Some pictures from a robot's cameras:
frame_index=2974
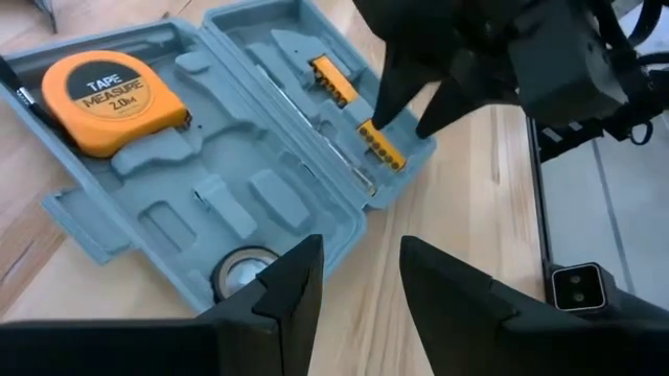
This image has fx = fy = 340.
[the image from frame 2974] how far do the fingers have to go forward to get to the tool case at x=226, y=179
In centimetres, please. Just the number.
11.3
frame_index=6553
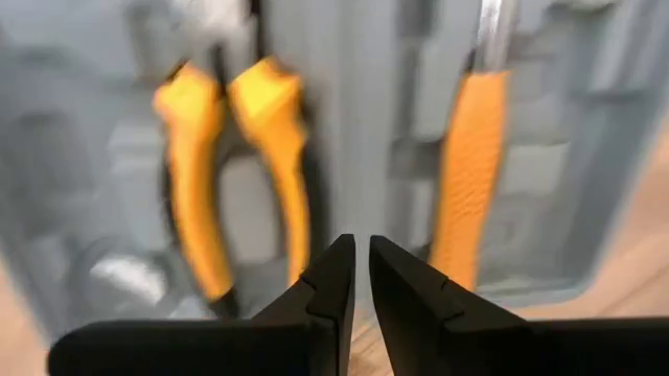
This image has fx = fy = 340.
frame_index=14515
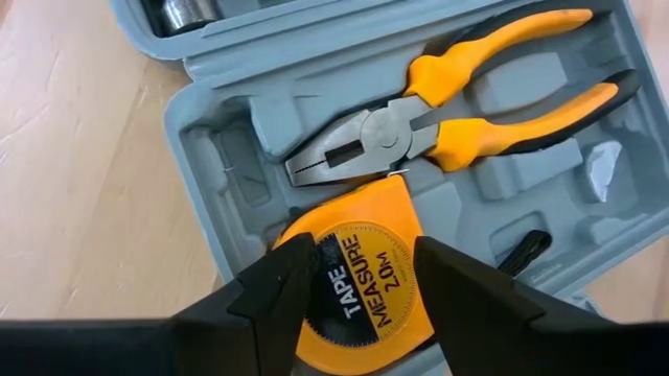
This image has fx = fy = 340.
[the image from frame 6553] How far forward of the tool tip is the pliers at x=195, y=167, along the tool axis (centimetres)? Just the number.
1.0
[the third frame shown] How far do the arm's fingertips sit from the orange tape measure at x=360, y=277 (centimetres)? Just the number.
1.2
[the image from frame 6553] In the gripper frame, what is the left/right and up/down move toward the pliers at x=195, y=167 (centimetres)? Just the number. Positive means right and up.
[-5.7, +2.5]
